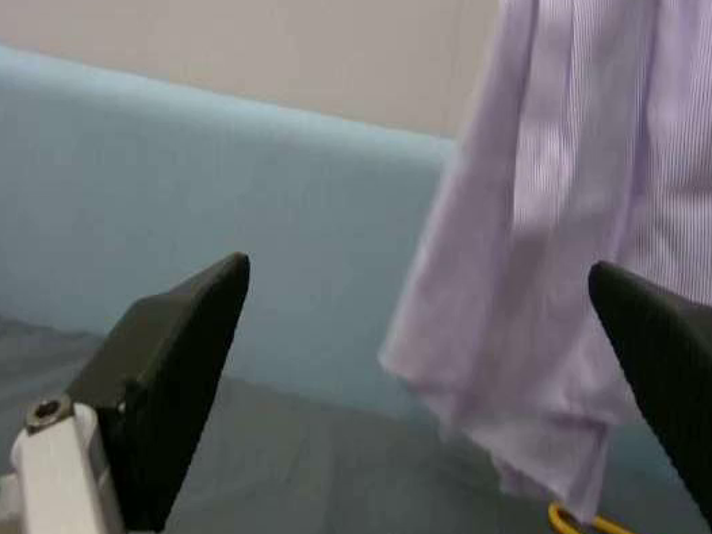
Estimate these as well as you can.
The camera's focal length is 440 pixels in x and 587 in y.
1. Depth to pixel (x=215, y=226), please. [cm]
79.8 cm
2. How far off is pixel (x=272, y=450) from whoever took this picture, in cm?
61.1 cm
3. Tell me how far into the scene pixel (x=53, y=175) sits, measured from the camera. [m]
0.828 m
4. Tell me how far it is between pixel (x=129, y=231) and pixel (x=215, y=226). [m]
0.165 m
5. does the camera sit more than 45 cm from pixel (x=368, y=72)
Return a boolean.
True
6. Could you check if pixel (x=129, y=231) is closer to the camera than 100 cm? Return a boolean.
True
